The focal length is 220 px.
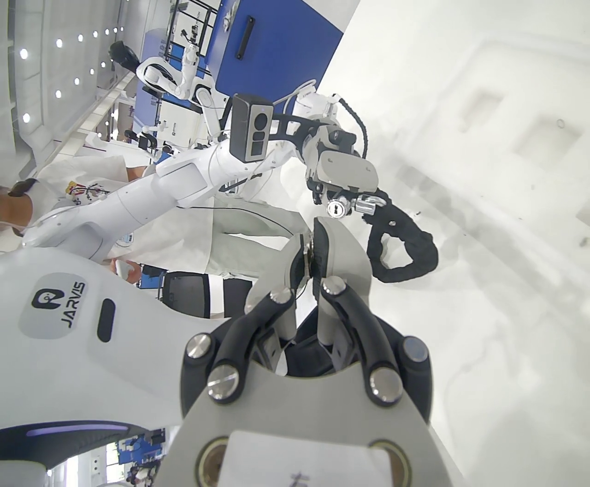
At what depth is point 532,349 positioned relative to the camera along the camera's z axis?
237mm

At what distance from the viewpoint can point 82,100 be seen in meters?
4.161

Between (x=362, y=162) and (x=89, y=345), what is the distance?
40.6 centimetres

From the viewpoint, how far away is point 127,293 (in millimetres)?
369

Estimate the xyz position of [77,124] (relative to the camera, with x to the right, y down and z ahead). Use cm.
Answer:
(-447.1, -222.4, 401.3)

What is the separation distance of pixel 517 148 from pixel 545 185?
5.4 centimetres

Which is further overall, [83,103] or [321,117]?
[83,103]

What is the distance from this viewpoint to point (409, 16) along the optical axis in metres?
0.408

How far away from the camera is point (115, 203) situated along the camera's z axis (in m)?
0.431

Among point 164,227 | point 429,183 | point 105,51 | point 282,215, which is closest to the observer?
point 429,183

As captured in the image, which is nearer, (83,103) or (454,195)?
(454,195)

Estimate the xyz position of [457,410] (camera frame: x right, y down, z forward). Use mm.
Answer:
(208, 233, 285)

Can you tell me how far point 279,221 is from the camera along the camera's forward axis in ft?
3.668

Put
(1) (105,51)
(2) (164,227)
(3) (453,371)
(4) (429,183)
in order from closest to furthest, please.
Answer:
1. (3) (453,371)
2. (4) (429,183)
3. (2) (164,227)
4. (1) (105,51)

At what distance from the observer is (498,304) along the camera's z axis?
0.269 meters

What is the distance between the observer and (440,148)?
12.53 inches

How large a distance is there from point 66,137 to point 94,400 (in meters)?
5.867

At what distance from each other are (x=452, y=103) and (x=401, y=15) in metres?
0.280

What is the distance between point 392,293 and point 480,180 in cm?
21.2

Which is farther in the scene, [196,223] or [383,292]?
[196,223]

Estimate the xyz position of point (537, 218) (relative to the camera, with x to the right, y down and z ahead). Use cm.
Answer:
(24.9, -1.9, 22.6)

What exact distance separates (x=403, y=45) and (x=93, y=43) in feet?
21.726

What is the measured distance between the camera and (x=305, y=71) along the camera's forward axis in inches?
35.39
